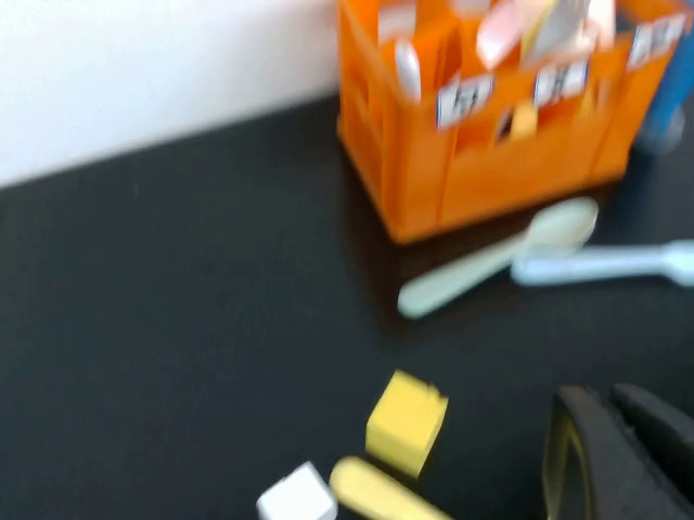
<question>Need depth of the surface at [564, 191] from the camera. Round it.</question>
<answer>22 inches from the camera.</answer>
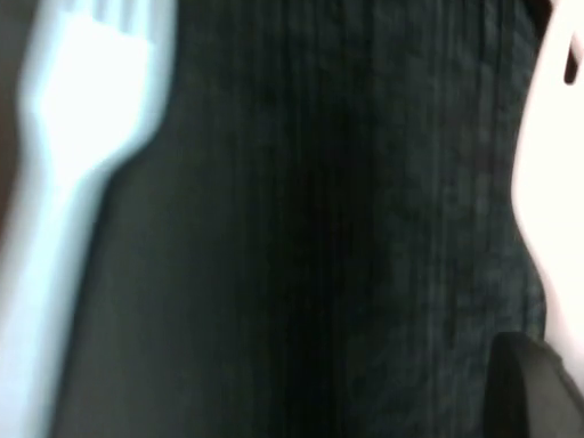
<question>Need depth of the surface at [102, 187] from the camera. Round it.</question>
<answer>6 inches from the camera.</answer>
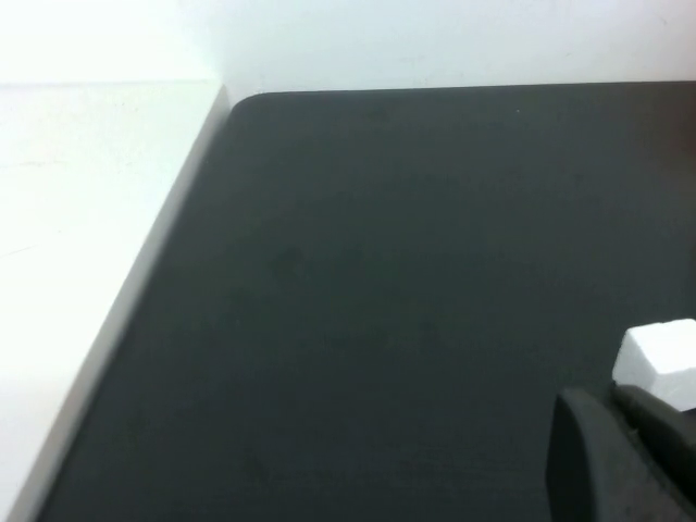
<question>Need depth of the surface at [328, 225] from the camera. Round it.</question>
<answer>16 inches from the camera.</answer>
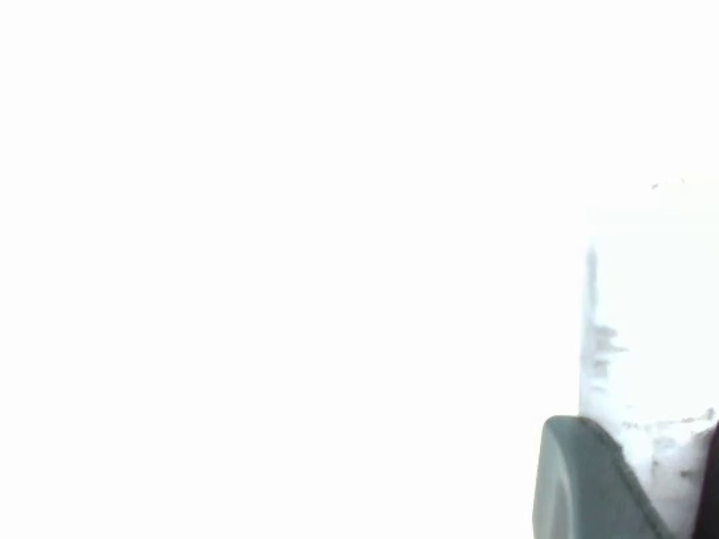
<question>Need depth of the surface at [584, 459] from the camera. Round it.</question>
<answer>4 inches from the camera.</answer>
